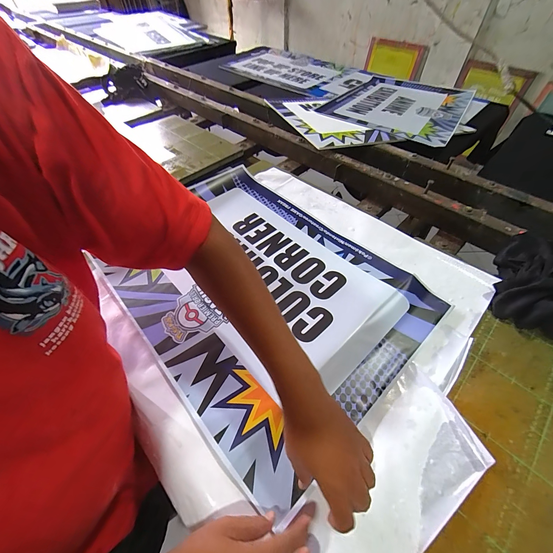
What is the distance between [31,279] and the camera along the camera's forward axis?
202 mm

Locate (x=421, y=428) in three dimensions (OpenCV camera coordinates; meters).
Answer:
(0.195, 0.204, 0.360)

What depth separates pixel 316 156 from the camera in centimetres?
76.2

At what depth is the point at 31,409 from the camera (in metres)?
0.218

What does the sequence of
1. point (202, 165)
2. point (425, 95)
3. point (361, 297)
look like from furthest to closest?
point (425, 95)
point (202, 165)
point (361, 297)

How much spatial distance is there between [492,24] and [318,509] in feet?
8.903

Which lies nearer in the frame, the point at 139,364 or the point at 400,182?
the point at 139,364

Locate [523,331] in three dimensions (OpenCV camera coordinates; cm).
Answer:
(40.9, 9.2, 44.3)

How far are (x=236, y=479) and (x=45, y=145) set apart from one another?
384 mm

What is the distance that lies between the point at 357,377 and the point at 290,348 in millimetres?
153

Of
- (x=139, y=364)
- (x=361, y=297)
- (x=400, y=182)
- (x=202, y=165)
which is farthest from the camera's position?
(x=202, y=165)

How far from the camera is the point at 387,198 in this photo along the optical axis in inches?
26.39

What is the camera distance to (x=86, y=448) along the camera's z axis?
272 mm

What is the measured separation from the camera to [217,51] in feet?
5.252

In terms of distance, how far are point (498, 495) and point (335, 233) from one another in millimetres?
469

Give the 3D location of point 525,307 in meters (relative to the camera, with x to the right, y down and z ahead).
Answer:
(0.403, 0.050, 0.433)

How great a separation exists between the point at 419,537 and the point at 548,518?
5.94 inches

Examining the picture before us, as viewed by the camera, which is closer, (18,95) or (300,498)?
(18,95)

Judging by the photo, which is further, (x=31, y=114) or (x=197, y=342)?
(x=197, y=342)

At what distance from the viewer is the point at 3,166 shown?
0.610 ft

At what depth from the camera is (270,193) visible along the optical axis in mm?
685

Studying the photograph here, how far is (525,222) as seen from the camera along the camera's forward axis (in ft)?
1.939

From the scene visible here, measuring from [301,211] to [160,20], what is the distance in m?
2.022
